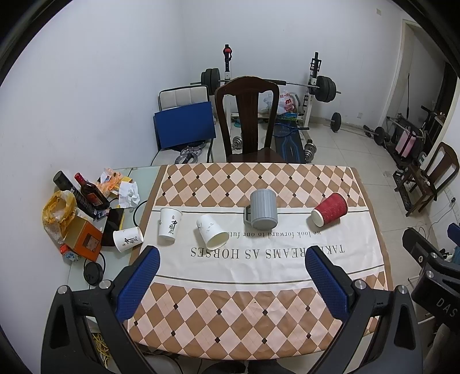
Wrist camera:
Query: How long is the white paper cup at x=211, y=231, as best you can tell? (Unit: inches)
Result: 4.1 inches
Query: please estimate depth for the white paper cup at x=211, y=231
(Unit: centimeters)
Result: 46.6 centimeters
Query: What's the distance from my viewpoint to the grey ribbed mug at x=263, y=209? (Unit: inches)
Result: 19.4 inches
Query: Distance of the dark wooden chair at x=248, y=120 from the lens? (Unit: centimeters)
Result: 108.0 centimeters
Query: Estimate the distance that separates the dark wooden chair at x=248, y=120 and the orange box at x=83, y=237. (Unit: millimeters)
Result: 1090 millimeters
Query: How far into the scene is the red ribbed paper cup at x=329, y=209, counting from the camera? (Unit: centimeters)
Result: 48.7 centimeters
